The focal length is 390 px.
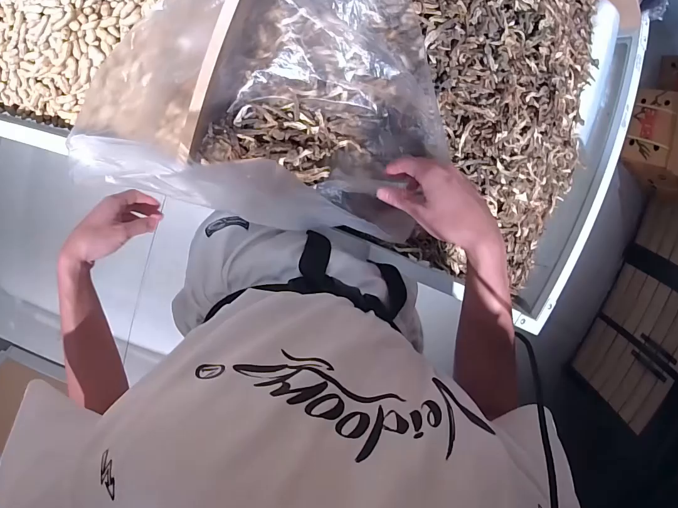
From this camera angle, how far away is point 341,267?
443 mm

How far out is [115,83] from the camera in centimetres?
47.3

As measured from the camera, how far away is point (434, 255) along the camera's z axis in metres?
0.668

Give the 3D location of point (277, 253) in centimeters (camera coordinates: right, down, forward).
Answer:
(-7.0, 0.0, 44.0)

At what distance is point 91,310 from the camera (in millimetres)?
374

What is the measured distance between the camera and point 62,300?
0.351 metres

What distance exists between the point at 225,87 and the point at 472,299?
0.403 metres

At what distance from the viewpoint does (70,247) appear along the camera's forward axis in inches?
13.99

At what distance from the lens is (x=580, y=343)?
2.092m

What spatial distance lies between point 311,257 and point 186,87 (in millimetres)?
314

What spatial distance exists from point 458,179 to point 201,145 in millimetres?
327

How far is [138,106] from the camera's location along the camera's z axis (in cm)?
49.4

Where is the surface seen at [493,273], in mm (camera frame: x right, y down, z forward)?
(160, 17, 374)

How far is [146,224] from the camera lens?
1.442 ft

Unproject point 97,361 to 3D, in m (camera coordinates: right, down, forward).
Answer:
(-0.273, 0.121, 0.362)

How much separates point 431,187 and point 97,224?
368mm
